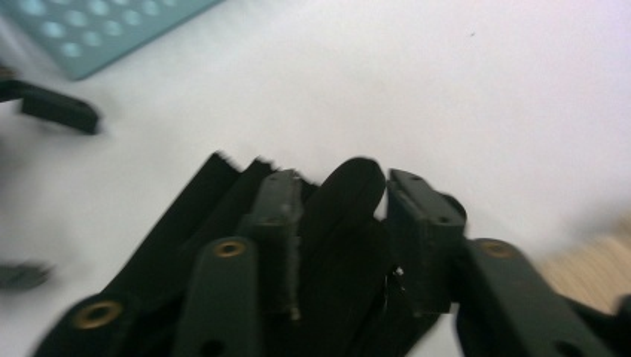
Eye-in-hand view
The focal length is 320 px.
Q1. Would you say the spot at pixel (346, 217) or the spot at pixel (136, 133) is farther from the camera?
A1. Of the spot at pixel (346, 217) and the spot at pixel (136, 133), the more distant from the viewpoint is the spot at pixel (136, 133).

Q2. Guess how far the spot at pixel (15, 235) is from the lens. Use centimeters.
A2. From where the picture was taken, the spot at pixel (15, 235) is about 17.7 cm away.

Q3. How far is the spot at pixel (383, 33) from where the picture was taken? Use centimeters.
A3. Measured from the camera, the spot at pixel (383, 33) is 23.3 cm away.

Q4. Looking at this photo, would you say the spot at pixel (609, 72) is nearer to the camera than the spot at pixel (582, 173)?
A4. no

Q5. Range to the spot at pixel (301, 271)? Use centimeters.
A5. The depth at the spot at pixel (301, 271) is 14.9 cm.

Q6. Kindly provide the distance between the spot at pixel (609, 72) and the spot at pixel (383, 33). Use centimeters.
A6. Measured in 3D, the distance from the spot at pixel (609, 72) to the spot at pixel (383, 33) is 14.4 cm.

